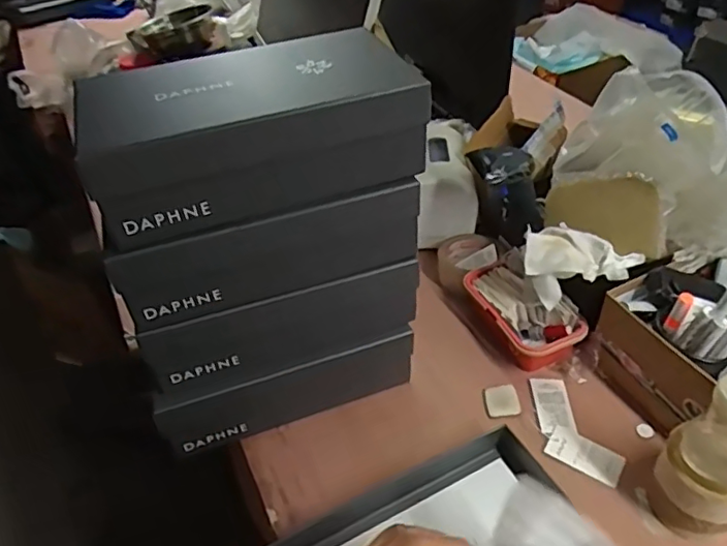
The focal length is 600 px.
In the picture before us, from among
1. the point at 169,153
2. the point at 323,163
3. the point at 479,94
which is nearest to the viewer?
the point at 169,153

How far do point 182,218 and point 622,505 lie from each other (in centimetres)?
52.7

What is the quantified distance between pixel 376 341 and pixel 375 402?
0.091 metres

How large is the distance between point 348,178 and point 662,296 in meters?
0.411

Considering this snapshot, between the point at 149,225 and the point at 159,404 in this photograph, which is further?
the point at 159,404

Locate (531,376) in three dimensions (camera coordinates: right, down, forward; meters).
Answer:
(0.212, 0.131, 0.751)

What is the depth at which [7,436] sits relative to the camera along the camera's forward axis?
1.589 meters

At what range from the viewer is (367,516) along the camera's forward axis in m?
0.613

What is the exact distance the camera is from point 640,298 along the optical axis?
714 millimetres

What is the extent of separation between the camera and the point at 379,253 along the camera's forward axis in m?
0.617

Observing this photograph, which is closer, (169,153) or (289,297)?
(169,153)

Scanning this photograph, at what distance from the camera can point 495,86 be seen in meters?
1.146

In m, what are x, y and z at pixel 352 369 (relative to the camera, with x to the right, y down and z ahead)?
(-0.013, 0.113, 0.697)

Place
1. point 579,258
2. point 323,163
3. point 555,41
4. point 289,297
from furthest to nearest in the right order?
1. point 555,41
2. point 579,258
3. point 289,297
4. point 323,163

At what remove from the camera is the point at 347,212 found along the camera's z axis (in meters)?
0.571

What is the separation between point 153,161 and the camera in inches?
18.68

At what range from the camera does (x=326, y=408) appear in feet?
2.359

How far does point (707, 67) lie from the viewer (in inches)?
40.65

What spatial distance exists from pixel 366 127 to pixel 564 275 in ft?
1.094

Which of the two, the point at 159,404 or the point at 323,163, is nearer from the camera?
the point at 323,163

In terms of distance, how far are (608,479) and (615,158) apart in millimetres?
392

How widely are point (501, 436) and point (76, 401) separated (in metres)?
1.426

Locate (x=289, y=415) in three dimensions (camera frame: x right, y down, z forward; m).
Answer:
(-0.087, 0.167, 0.702)
